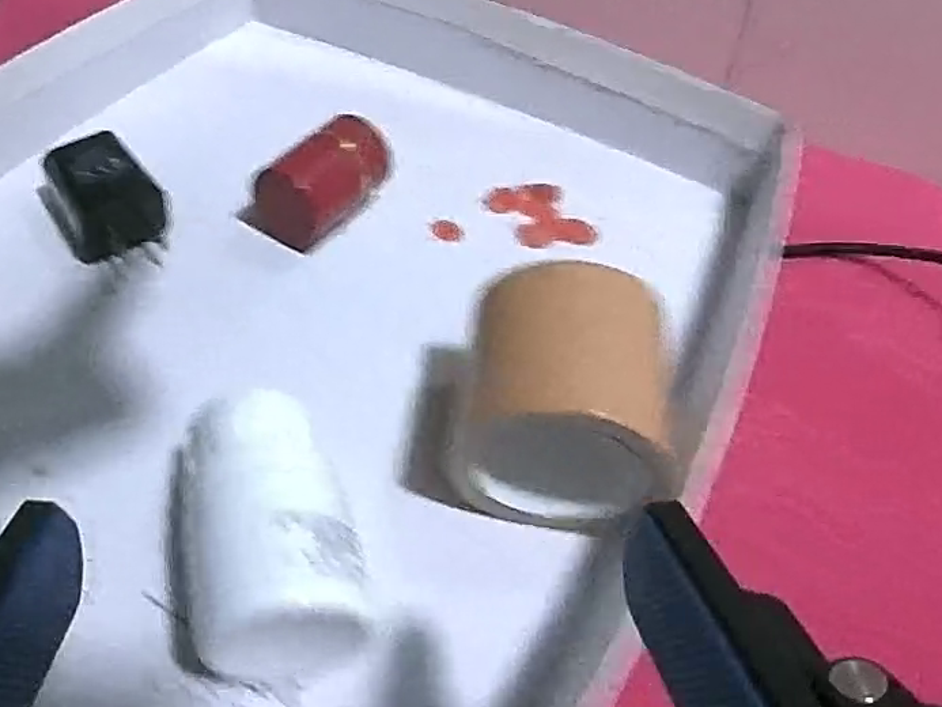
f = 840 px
> Would a leftward swipe starting at the black plug adapter at (105, 195), as seen by the camera, head toward the tan cardboard roll at (568, 390)?
no
> Taking error as where the robot ended minus where it should be, in image x increasing rightward: if it should be at the white plastic bottle at (271, 541) but ended at the black plug adapter at (105, 195), is the error negative or positive?
negative
> Does a leftward nudge carry the red cylindrical tin at (321, 180) toward the centre or away from the centre of the image?
away from the centre
> Suppose a cable pulls the tan cardboard roll at (568, 390) and the black plug adapter at (105, 195) toward the lens at the same speed. Does the tan cardboard roll at (568, 390) arrive first?
yes
> To centre the white plastic bottle at (271, 541) in the photo, should the white plastic bottle at (271, 541) be slid left or right, as seen from the camera?
right
> Would the camera flash's light be stronger by the time it reached the black plug adapter at (105, 195) than at the white plastic bottle at (271, 541)?
no
